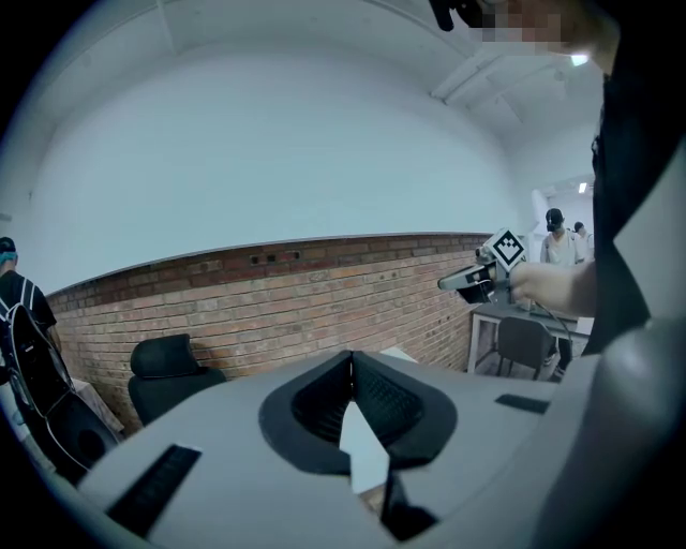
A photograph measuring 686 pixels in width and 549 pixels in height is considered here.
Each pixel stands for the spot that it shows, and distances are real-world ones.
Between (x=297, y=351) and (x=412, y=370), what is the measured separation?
815mm

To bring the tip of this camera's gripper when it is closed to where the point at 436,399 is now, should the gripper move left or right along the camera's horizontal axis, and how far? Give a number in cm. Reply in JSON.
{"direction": "right", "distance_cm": 2.9}

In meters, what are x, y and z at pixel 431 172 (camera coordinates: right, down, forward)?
(0.553, -0.660, 0.864)

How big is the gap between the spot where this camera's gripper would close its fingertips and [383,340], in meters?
0.926

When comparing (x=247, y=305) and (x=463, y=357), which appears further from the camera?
(x=463, y=357)

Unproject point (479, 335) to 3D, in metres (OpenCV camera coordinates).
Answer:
(1.334, 0.601, 1.278)

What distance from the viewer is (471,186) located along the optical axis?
1.037m

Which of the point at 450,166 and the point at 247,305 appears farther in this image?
the point at 450,166

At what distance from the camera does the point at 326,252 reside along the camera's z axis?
2.639 feet

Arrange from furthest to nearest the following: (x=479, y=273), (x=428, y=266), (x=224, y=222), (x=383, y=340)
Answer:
(x=428, y=266)
(x=383, y=340)
(x=224, y=222)
(x=479, y=273)

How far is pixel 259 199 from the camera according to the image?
1.829 ft

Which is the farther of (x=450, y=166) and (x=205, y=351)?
(x=450, y=166)

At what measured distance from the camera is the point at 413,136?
2.673 ft

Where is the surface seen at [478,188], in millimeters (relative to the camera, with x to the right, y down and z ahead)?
(1175, -765, 1085)

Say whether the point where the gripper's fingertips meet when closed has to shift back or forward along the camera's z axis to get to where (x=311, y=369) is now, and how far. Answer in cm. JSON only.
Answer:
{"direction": "back", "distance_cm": 2.8}

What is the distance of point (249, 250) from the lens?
26.72 inches

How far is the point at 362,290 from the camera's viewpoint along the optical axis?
879 mm

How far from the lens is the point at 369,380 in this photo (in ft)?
0.282

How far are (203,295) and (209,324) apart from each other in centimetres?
14.1

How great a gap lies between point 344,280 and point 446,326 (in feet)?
3.126

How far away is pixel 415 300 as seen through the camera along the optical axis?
1013mm

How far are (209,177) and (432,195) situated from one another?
115.1 centimetres

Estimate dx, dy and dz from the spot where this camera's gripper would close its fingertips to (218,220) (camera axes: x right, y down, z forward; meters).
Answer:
(-0.493, -0.261, 0.397)

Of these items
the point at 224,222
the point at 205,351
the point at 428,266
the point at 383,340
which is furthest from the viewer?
the point at 428,266

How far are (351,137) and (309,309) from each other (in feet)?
2.944

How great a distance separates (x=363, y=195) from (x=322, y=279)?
0.451 metres

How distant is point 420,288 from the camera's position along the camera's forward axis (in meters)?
1.027
